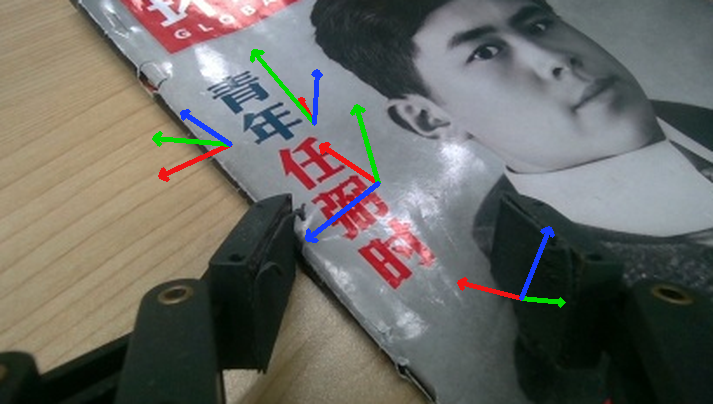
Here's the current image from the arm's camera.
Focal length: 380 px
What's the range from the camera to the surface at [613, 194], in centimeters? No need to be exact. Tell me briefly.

The camera depth at the surface at [613, 194] is 12 cm.

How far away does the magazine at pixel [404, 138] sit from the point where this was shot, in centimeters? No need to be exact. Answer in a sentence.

The range from the camera to the magazine at pixel [404, 138] is 13 cm.

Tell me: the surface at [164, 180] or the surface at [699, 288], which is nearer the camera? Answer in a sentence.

Between the surface at [164, 180] and the surface at [699, 288], the one more in the foreground is the surface at [699, 288].

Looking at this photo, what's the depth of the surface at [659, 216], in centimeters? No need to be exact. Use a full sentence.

The distance from the camera to the surface at [659, 216] comes out to 12 cm.

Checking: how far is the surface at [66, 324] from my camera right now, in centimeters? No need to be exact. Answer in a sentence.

The surface at [66, 324] lies at roughly 10 cm from the camera.

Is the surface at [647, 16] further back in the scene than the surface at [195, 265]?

Yes

